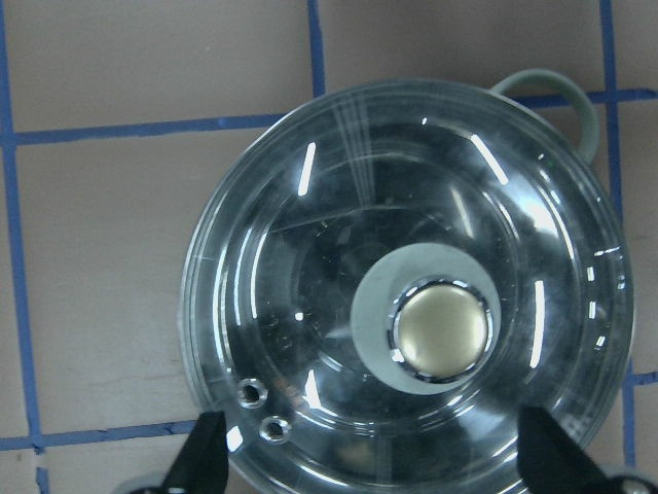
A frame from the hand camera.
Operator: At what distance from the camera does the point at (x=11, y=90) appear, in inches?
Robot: Roughly 14.3 inches from the viewpoint.
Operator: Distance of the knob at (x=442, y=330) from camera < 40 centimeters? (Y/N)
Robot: Y
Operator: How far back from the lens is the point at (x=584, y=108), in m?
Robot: I'd estimate 0.381 meters.
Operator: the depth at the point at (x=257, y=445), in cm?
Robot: Depth: 26.3 centimeters.
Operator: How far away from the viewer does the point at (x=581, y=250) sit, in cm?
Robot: The point at (x=581, y=250) sits about 26.2 centimeters away.
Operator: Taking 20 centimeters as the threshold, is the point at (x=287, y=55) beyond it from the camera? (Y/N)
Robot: Y
